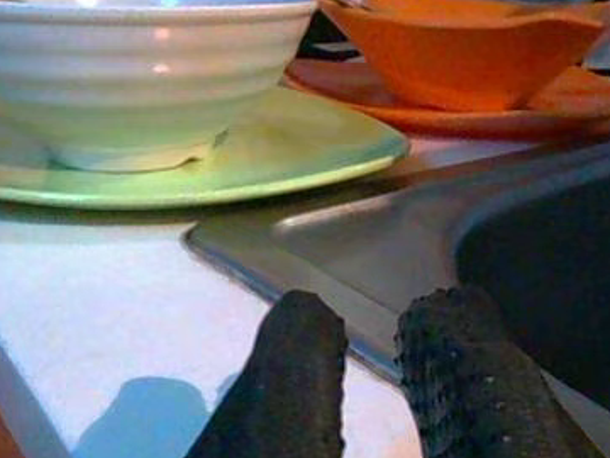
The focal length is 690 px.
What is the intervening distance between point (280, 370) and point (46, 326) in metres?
0.119

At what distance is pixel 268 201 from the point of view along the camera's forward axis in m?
0.252

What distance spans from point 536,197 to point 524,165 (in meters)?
0.027

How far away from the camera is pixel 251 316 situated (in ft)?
0.593

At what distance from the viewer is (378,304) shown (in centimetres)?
18.9

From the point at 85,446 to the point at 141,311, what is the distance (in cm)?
5.3

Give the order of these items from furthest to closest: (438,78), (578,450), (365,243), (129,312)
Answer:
(438,78)
(365,243)
(129,312)
(578,450)

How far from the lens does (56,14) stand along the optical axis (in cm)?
20.6

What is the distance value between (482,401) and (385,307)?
0.117 meters

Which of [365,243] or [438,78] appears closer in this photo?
[365,243]

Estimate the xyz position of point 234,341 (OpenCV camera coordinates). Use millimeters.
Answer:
(-18, 28, 170)

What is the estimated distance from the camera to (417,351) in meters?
0.091

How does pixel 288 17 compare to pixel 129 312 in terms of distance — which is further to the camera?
pixel 288 17

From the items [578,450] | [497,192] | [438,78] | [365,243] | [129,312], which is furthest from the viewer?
[438,78]

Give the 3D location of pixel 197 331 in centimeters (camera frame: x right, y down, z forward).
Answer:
(-2.7, 2.6, 17.4)

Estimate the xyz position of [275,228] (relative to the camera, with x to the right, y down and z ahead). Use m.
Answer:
(-0.010, 0.000, 0.230)

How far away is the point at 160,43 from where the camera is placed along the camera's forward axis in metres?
0.217

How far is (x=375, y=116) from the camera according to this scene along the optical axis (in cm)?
36.1

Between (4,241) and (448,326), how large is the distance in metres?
0.179

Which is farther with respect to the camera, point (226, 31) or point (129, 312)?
point (226, 31)

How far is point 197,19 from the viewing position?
8.54 inches

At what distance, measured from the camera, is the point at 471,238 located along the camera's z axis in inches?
9.85

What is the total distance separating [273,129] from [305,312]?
24.2cm
